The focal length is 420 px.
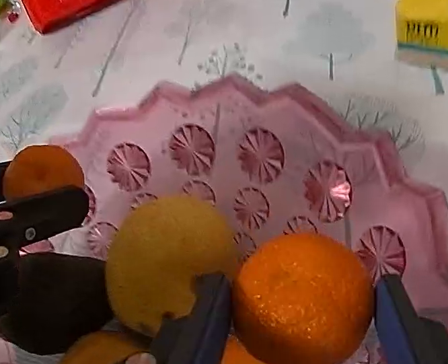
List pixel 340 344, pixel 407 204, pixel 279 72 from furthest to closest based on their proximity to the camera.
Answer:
1. pixel 279 72
2. pixel 407 204
3. pixel 340 344

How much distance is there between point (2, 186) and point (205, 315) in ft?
0.453

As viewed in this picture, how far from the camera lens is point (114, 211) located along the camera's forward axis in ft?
0.821

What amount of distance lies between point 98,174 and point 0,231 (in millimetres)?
125

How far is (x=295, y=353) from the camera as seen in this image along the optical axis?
4.16 inches

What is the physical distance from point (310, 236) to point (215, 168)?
0.119 metres

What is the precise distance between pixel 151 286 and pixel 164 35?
287mm

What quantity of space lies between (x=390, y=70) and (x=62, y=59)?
14.16 inches

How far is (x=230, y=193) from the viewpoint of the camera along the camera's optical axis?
231 mm

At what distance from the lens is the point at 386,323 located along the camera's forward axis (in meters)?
0.098

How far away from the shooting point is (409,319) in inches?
3.48

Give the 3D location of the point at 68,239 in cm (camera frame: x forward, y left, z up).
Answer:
(24.6, 10.0, -3.6)

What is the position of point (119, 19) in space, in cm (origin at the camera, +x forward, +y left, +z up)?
(44.4, 12.7, 18.5)

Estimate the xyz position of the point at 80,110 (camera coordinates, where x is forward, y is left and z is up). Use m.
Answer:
(0.374, 0.139, 0.067)

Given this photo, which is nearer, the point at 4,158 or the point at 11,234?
the point at 11,234

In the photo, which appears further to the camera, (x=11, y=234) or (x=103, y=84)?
(x=103, y=84)

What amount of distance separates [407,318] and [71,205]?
13.8cm

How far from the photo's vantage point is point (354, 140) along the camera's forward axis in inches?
6.95

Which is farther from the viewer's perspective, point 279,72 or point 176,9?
point 176,9

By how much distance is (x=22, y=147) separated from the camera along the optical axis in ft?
1.250

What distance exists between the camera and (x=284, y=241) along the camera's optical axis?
0.398 ft

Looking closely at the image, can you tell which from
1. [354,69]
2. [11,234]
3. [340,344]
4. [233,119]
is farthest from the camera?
[354,69]

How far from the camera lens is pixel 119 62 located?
0.392 m
